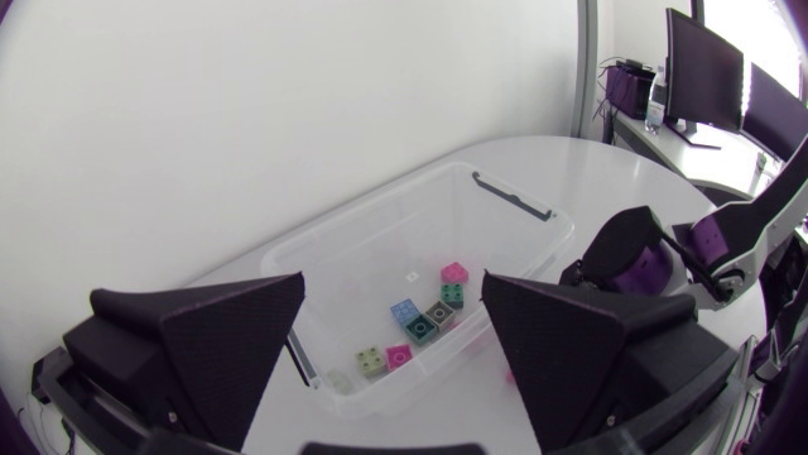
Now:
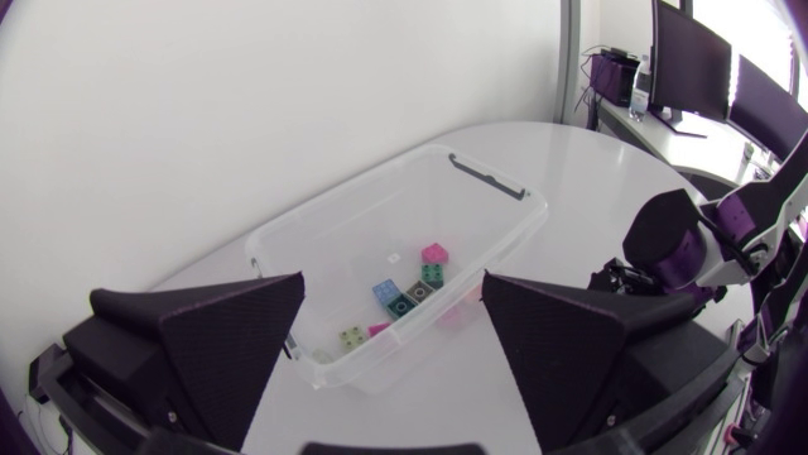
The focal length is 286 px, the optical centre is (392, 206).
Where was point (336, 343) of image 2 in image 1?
[352, 364]
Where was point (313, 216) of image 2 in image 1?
[333, 236]
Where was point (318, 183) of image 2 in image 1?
[335, 197]
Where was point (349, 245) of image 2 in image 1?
[368, 265]
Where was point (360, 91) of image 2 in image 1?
[378, 104]
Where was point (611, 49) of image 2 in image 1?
[626, 61]
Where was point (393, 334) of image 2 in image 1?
[419, 365]
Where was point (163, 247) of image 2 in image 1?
[174, 257]
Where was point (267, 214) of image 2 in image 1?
[281, 227]
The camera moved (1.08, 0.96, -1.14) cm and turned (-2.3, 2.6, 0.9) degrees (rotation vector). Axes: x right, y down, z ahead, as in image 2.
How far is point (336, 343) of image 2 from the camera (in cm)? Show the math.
Same point in image 1: (352, 364)
Lens distortion: too large to triangulate
Depth ≈ 35.6 cm
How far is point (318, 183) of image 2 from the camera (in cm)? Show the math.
Same point in image 1: (335, 197)
Lens distortion: small
With the camera's turn undone = (335, 197) rotated by (2.3, -2.6, -0.9) degrees = (321, 186)
Disparity in x = 321 - 318 = 3 px, too small to triangulate
Depth ≈ 64.1 cm
